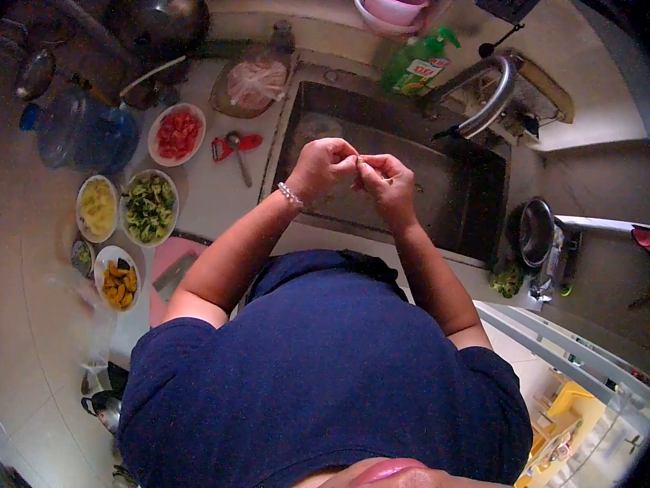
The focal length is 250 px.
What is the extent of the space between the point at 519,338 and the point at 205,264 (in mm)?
1325

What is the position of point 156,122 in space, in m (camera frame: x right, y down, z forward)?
(-0.443, -0.329, 0.504)

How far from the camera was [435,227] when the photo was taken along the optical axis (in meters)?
0.860

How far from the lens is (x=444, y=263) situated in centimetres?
34.3

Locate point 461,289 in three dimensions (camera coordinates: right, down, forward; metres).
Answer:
(0.206, 0.067, 0.336)

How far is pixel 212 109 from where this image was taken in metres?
0.513

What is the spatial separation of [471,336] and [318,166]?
0.312 meters

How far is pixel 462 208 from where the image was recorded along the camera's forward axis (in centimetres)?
79.8

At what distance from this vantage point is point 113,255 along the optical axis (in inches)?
20.57

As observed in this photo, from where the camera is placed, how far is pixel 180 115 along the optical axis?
1.675ft

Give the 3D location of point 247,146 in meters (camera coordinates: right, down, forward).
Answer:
(-0.185, -0.235, 0.557)

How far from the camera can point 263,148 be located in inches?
22.21

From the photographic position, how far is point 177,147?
0.525 metres

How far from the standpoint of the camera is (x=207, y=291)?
29.4cm
